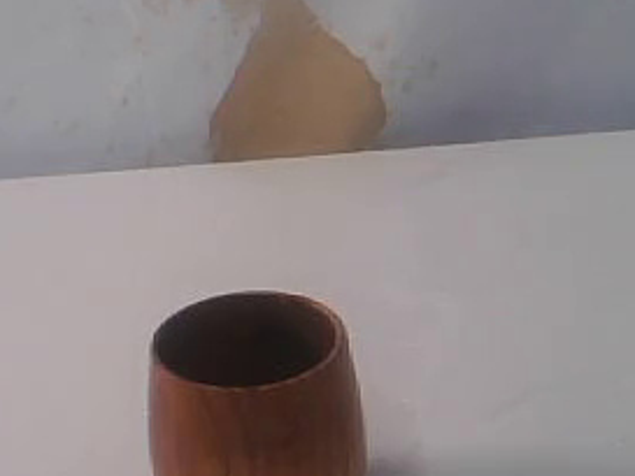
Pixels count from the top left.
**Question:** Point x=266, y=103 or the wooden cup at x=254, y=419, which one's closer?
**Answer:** Looking at the wooden cup at x=254, y=419 and point x=266, y=103, the camera sits closer to the wooden cup at x=254, y=419.

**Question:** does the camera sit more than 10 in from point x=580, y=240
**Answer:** Yep.

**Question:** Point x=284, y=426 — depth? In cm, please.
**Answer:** Point x=284, y=426 has a depth from the camera of 35.9 cm.

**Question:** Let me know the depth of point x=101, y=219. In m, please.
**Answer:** From where the picture was taken, point x=101, y=219 is about 0.663 m away.

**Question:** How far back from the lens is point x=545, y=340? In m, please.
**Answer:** The distance from the camera to point x=545, y=340 is 0.517 m.

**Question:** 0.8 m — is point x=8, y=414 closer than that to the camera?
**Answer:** Yep.

